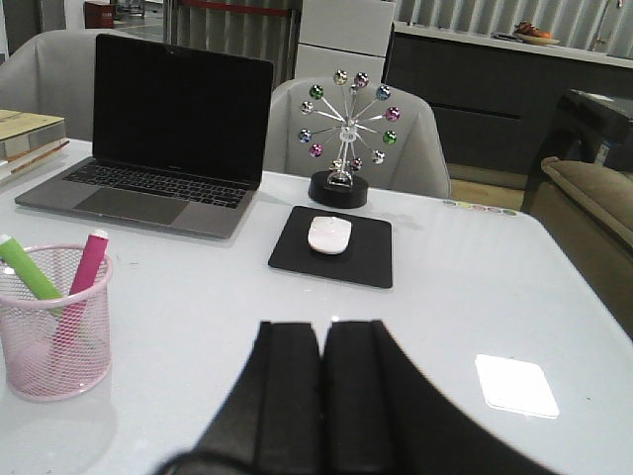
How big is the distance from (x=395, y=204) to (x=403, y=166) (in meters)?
0.181

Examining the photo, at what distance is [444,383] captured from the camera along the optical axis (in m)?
0.473

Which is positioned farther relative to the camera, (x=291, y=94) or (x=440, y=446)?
(x=291, y=94)

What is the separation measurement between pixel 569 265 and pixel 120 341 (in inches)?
24.98

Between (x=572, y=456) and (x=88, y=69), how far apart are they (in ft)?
4.031

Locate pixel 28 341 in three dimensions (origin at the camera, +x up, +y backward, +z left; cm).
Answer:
(-8.7, -36.8, 21.3)

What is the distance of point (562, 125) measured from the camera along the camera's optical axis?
206.6 cm

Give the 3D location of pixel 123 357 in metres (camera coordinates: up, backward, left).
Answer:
(-0.120, -0.448, 0.174)

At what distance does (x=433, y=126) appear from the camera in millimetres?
1033

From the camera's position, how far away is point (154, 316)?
1.660ft

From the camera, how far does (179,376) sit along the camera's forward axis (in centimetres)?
43.6

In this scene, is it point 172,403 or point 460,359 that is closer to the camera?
point 172,403

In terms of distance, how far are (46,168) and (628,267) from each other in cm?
123.1

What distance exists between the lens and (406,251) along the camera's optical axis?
713mm

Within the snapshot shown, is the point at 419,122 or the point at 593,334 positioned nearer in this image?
the point at 593,334

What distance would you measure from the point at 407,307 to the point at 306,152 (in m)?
0.585

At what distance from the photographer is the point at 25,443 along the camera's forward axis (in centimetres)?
35.8

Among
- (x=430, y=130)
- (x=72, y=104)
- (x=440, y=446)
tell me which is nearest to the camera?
(x=440, y=446)

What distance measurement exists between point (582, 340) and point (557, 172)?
45.82 inches

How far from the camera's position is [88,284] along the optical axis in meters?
0.400

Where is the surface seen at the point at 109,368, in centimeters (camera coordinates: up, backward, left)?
(-12.5, -43.2, 18.0)

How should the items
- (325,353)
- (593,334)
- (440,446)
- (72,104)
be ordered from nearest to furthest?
1. (440,446)
2. (325,353)
3. (593,334)
4. (72,104)

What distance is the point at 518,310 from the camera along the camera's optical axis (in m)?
0.610
